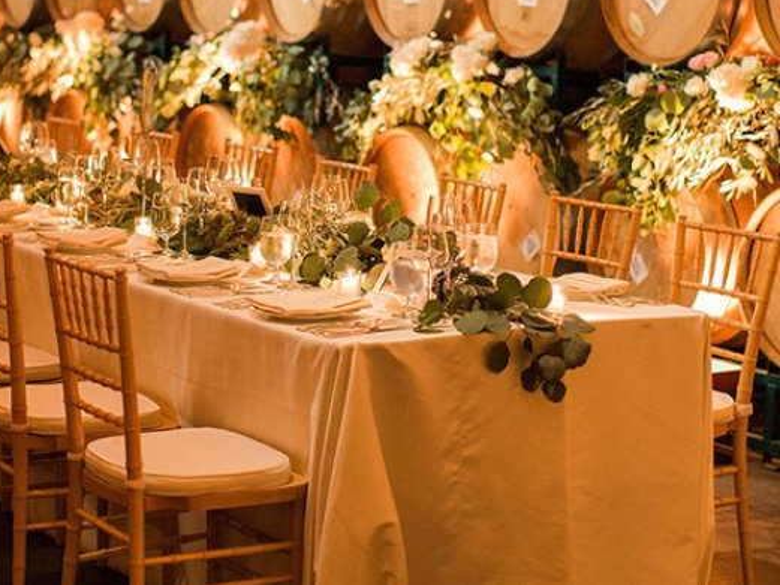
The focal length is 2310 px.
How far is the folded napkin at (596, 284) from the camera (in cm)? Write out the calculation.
Endpoints: (555, 283), (629, 283)
True span ≈ 17.4 cm
Apparent span = 629 − 555 = 74 px
Depth = focal length × true span / apparent span = 2310 × 17.4 / 74 = 543.2 cm
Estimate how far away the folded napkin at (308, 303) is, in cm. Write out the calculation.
Endpoints: (249, 305), (367, 302)
True span ≈ 25.5 cm
Apparent span = √((367 − 249)² + (305 − 302)²) = 118 px
Depth = focal length × true span / apparent span = 2310 × 25.5 / 118 = 499.2 cm
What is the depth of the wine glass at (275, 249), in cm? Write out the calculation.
Endpoints: (277, 224), (277, 283)
True span ≈ 14.1 cm
Apparent span = 283 − 224 = 59 px
Depth = focal length × true span / apparent span = 2310 × 14.1 / 59 = 552.1 cm
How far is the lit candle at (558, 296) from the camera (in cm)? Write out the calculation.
Endpoints: (558, 284), (553, 312)
True span ≈ 6.4 cm
Apparent span = √((558 − 553)² + (312 − 284)²) = 28 px
Depth = focal length × true span / apparent span = 2310 × 6.4 / 28 = 528.0 cm
